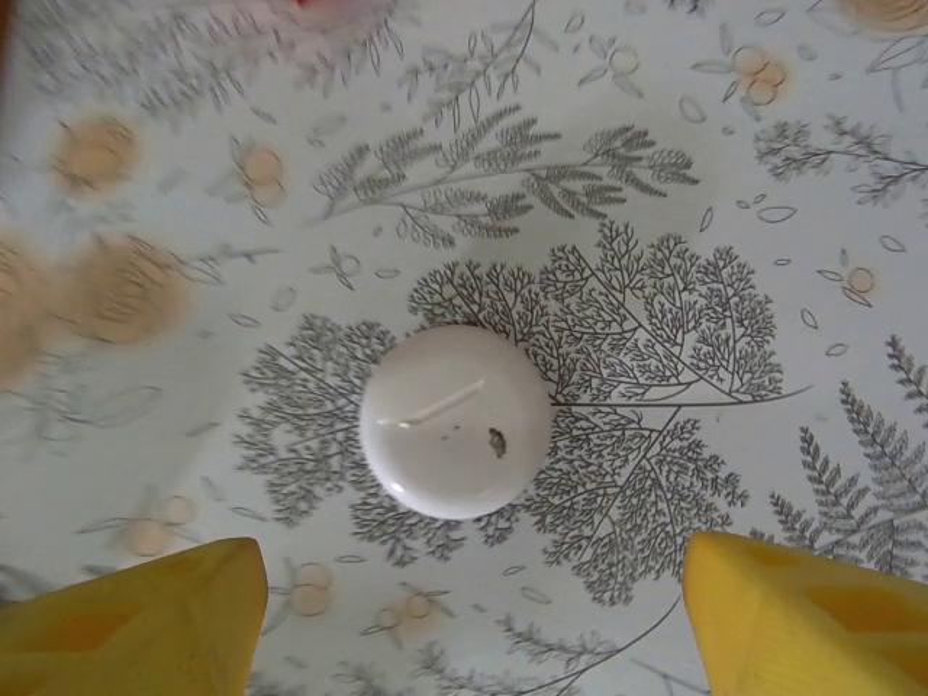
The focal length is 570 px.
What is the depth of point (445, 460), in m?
0.139
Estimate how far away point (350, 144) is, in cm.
15.8
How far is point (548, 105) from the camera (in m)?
0.161
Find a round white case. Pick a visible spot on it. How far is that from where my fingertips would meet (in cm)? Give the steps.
Where the fingertips would meet: at (475, 563), depth ~ 9.3 cm
Round white case: at (457, 440), depth ~ 13.8 cm
Forward = object depth - fingertip depth = 13.8 - 9.3 = 4.5 cm
Right of the fingertips ~ -0.4 cm
Down from the fingertips ~ -1.3 cm
Straight-line distance = sqrt(forward**2 + right**2 + down**2) = sqrt(4.5**2 + (-0.4)**2 + (-1.3)**2) = 4.7 cm
